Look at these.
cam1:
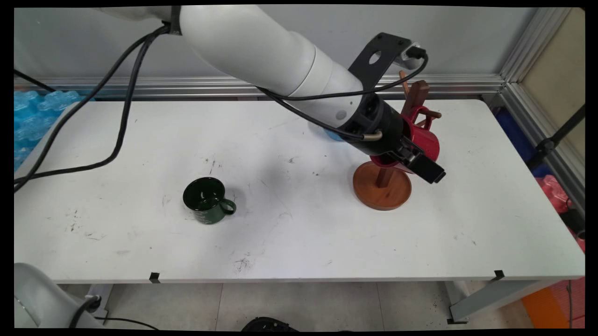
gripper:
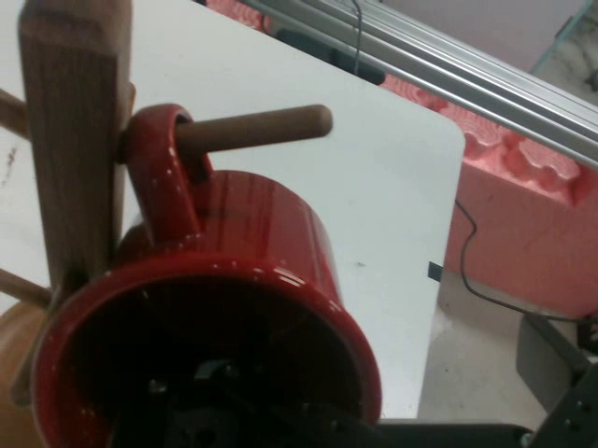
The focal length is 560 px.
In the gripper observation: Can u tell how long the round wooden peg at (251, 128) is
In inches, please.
about 1.7 in

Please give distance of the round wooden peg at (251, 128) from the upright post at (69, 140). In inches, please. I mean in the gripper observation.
about 1.9 in

